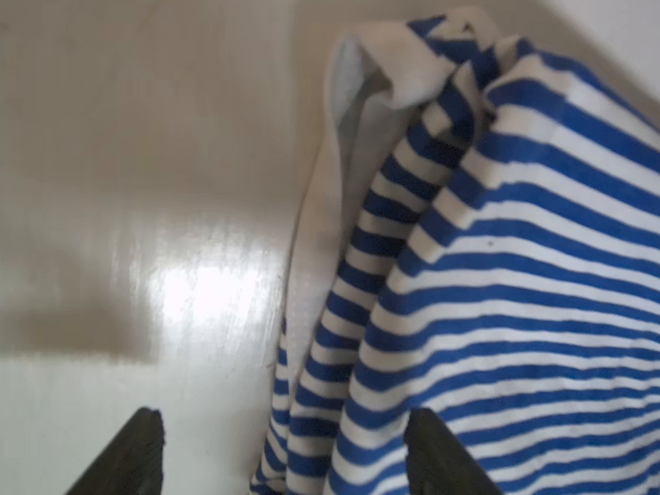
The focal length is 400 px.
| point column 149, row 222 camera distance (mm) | 91 |
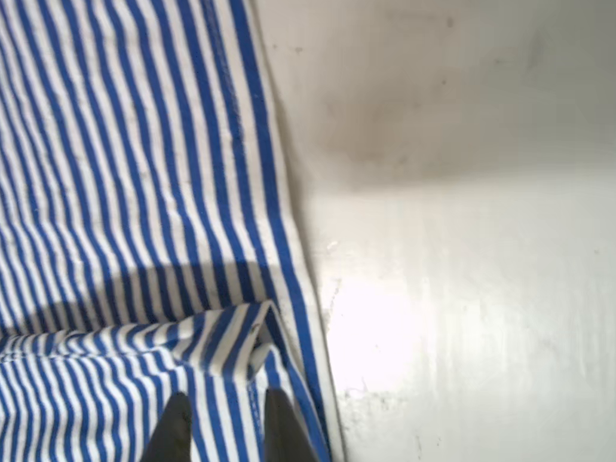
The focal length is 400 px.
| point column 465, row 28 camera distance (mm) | 116 |
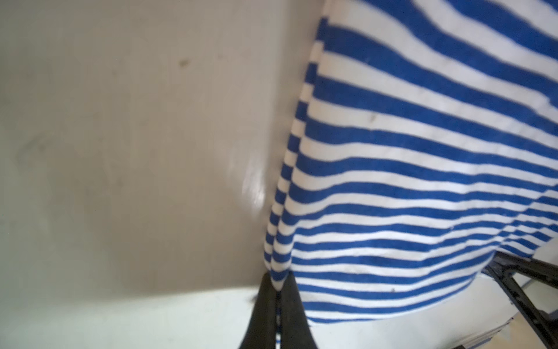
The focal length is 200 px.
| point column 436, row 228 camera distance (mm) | 99 |
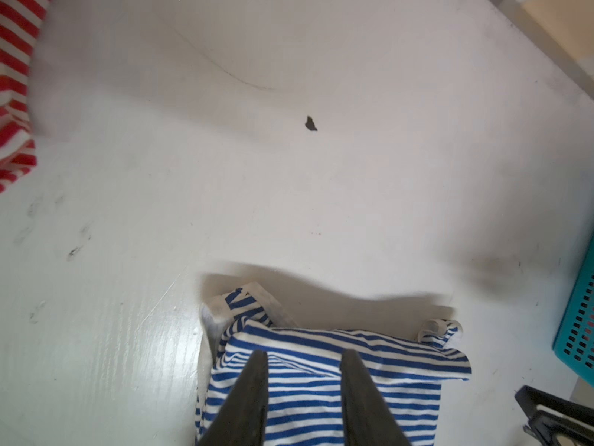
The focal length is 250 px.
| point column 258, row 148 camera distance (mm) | 183 |
